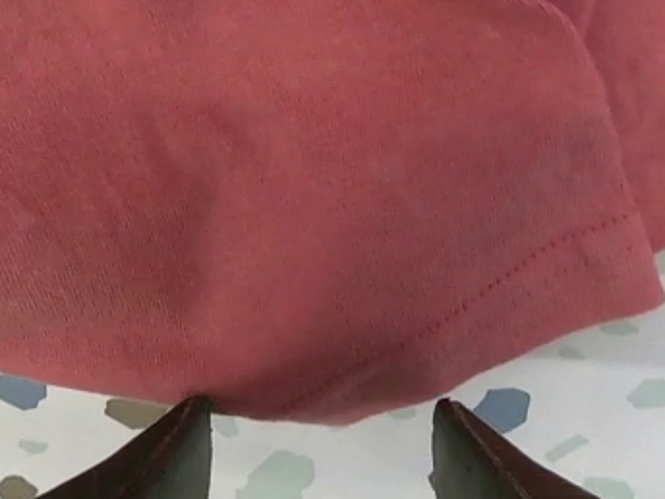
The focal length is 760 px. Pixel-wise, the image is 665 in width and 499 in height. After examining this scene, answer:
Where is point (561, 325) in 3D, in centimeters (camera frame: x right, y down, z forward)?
(4.4, 1.5, 14.7)

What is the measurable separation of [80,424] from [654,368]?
141 millimetres

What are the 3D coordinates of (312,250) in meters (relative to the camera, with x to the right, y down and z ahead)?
(-0.004, 0.000, 0.141)

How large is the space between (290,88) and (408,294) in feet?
0.143

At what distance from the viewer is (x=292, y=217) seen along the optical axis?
13.9cm

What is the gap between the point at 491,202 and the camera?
13.5 cm

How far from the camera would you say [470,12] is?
12.1 cm

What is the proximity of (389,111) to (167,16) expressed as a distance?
39 mm

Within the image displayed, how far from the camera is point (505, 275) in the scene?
14.2cm

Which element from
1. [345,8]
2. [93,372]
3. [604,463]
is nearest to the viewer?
[345,8]

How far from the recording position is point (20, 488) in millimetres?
213

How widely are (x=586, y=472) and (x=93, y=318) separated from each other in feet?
0.386

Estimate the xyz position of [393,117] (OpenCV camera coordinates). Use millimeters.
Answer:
(10, -22, 130)

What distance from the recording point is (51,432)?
20.0 centimetres

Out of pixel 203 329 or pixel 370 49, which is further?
pixel 203 329

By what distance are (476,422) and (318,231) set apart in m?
0.044

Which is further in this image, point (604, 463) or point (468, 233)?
point (604, 463)

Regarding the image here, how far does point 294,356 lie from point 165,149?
0.154ft

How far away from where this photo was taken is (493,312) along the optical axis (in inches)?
5.74

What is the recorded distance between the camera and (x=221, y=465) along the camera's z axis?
0.195 meters

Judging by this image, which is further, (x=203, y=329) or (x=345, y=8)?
(x=203, y=329)

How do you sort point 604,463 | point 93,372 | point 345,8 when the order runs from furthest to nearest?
point 604,463 > point 93,372 > point 345,8

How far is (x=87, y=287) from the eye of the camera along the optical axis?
5.30 inches
